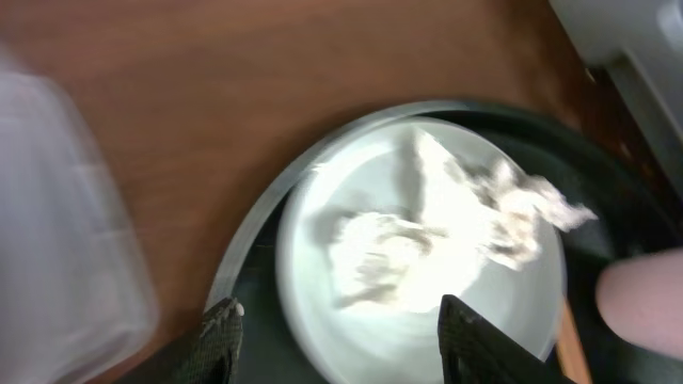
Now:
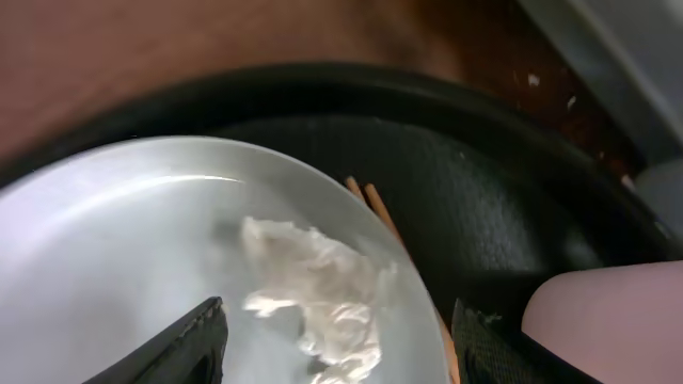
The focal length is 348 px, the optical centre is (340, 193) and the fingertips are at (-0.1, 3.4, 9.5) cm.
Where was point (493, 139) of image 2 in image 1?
[600, 176]
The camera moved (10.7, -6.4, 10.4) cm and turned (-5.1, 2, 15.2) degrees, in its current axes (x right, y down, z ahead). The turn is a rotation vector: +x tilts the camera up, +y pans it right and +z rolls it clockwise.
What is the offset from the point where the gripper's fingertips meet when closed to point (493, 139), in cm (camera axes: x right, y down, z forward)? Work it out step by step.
Match in image 1: (600, 176)
Lens distortion: small
Corrected for the turn = (600, 176) rotated by (5.1, -2, -15.2) degrees = (568, 80)
Shift in x = 568 − 493 = 75 px
Pixels from centre = 568 − 340 = 228 px
Depth = (focal length × move right − pixels from centre × move ahead) / shift = (348 × 10.7 − 228 × 10.4) / 75 = (3723.6 − 2371.2) / 75 = 1352.4 / 75 = 18.0 cm
Right of the camera = (x − centre x) × depth / focal length = (493 − 340) × 18.0 / 348 = 7.9 cm
Down from the camera = (y − centre y) × depth / focal length = (139 − 193) × 18.0 / 348 = -2.8 cm
Offset = (right, down, depth) − fingertips = (7.9, -2.8, 18.0) − (-0.1, 3.4, 9.5) = (8.0, -6.2, 8.5) cm
Is that point where the fingertips would close? no
